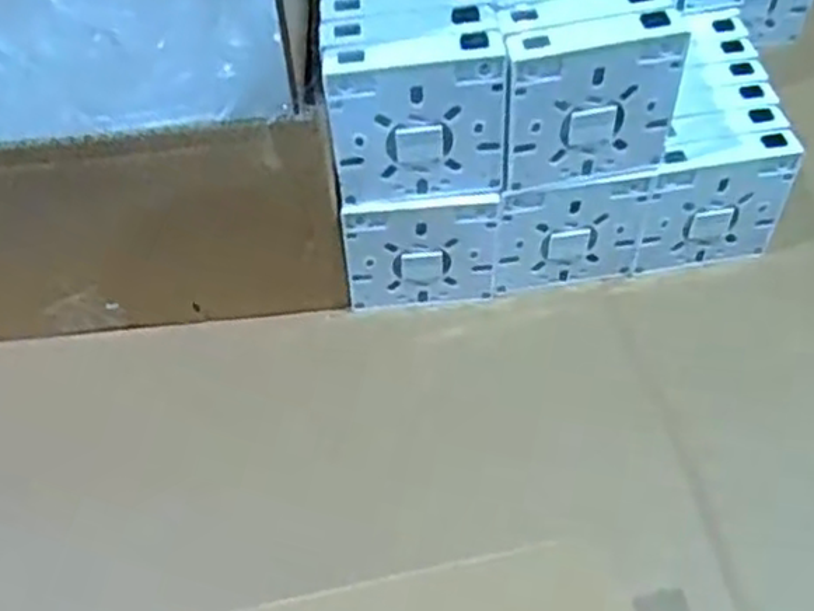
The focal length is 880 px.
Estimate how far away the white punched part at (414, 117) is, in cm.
44.2
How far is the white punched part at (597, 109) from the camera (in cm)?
44.4
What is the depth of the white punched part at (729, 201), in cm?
51.8
